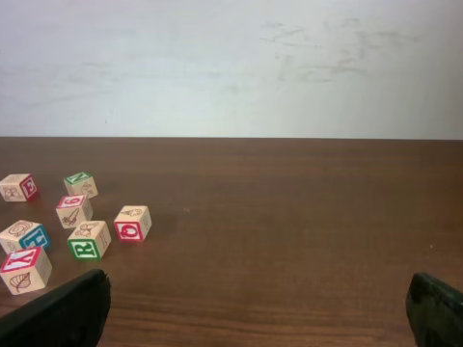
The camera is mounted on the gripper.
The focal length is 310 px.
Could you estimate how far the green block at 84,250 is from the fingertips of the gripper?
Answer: 310 millimetres
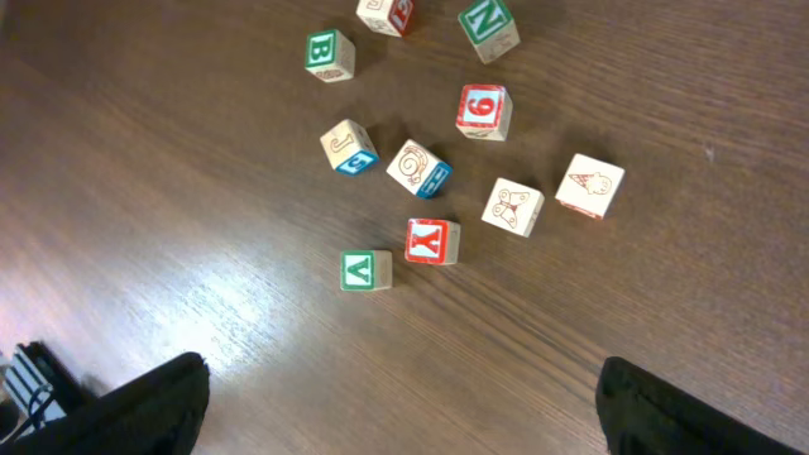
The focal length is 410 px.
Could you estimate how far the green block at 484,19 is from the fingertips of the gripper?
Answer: 266 millimetres
